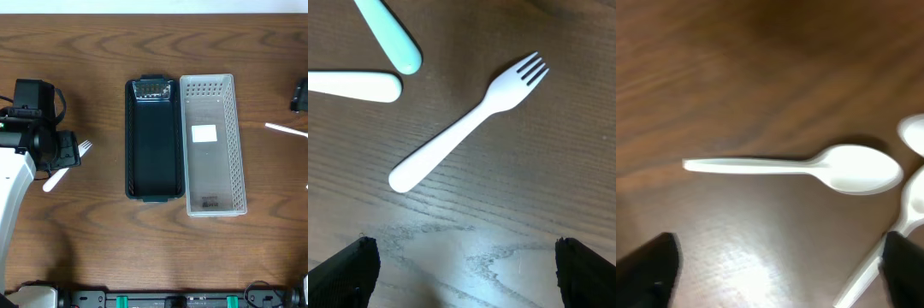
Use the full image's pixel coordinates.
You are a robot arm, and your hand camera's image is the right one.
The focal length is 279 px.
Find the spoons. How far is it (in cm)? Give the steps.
Position in the image: (859, 168)
Edges: (686, 169), (902, 169)
Apparent size = 902 - 686 = 216 px
Physical size ≈ 17.7 cm
Depth = focal length × physical size / apparent size = 279 × 17.7 / 216 = 22.9 cm
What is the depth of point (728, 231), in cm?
23.7
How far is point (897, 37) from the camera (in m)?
0.215
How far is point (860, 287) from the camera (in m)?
0.246
